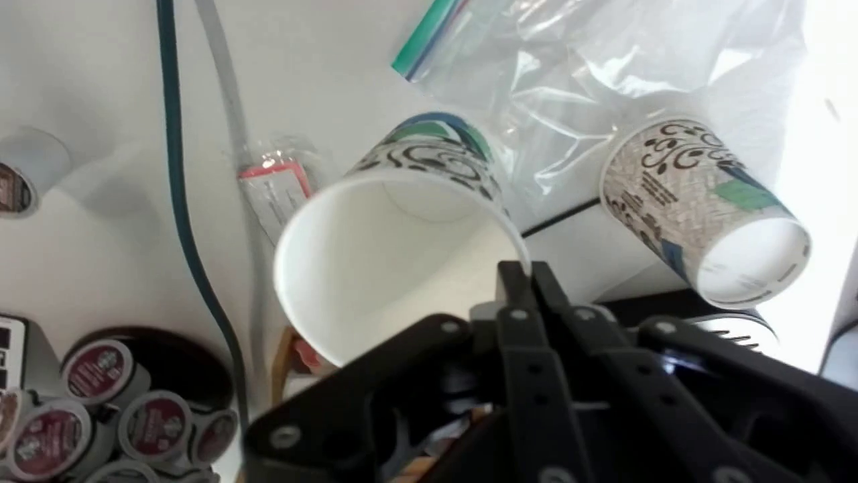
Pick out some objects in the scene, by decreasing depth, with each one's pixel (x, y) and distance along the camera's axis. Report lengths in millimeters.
coffee pod: [102, 371], 382 mm
green cable: [215, 307], 378 mm
coffee pod: [155, 428], 373 mm
coffee pod: [15, 403], 338 mm
clear plastic bag: [277, 176], 338 mm
coffee pod: [58, 438], 333 mm
clear plastic bag: [553, 83], 313 mm

